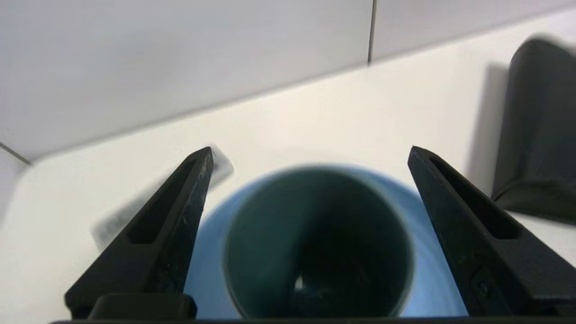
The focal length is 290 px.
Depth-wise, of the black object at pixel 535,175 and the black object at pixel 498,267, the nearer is the black object at pixel 498,267.
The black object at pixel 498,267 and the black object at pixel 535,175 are 7 in apart.
